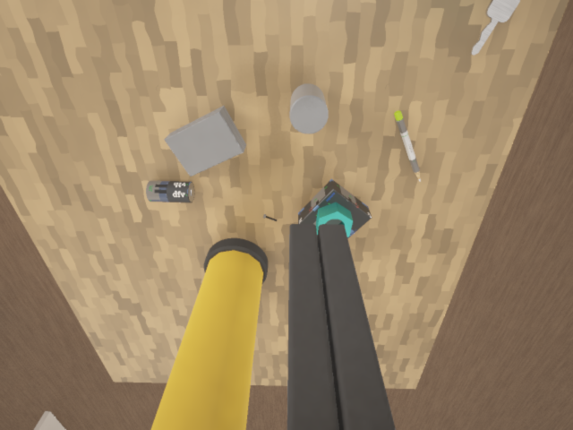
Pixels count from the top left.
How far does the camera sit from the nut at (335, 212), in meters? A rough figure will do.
Relative to the camera, the nut at (335, 212) sits at a depth of 0.35 meters.
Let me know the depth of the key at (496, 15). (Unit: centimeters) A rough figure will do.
In camera coordinates, the key at (496, 15) has a depth of 29 centimeters.
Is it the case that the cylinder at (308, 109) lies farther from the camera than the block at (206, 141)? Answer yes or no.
No
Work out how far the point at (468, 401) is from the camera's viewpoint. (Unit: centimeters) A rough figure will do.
Relative to the camera, the point at (468, 401) sits at a depth of 221 centimeters.
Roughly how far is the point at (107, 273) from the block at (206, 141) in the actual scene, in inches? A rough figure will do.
The block at (206, 141) lies at a distance from the point at (107, 273) of about 11 inches.
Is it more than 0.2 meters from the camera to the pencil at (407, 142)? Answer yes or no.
Yes
